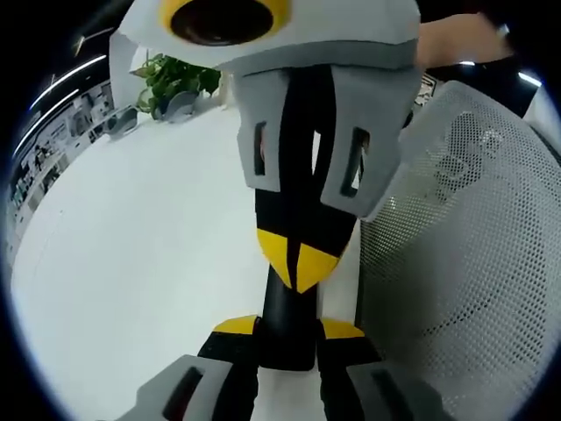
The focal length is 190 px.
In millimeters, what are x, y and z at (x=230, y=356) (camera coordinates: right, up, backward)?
(-26, -57, -62)

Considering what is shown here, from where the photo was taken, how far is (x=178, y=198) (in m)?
0.193

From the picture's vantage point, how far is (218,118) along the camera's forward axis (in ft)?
1.265

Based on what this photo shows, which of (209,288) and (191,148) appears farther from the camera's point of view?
(191,148)

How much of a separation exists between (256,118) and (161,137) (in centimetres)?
41.6

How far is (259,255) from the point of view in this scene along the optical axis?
0.155 m

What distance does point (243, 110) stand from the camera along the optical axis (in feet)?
0.253

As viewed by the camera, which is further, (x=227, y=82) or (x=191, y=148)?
(x=227, y=82)

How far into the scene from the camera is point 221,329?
0.082m

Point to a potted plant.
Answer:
(172, 79)

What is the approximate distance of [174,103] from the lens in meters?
0.347

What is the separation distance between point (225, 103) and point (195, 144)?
0.859 feet

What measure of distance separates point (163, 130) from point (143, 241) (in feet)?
1.270

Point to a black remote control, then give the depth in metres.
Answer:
(288,303), 0.105 metres

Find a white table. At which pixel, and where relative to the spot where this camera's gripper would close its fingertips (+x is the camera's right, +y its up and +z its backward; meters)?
[131, 246], offset (-0.169, 0.028, -0.020)

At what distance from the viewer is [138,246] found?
0.146 meters

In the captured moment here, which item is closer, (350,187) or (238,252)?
(350,187)

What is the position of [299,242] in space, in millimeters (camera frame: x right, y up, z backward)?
(5, -10, -101)

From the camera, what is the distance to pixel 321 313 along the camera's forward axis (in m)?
0.126

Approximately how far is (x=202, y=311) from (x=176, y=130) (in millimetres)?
433
